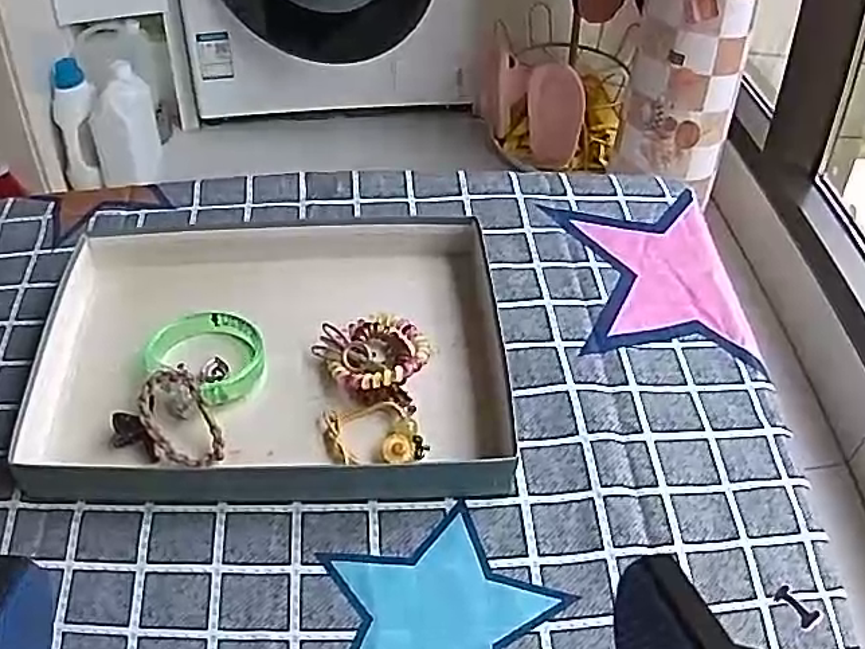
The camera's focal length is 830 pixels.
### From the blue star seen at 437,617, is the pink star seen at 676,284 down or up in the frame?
Up

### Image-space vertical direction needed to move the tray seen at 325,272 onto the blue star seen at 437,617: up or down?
Down

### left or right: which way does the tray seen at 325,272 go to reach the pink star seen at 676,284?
Right

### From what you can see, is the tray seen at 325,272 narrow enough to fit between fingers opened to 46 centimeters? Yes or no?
Yes

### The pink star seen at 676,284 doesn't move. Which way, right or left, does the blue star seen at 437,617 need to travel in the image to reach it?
Right

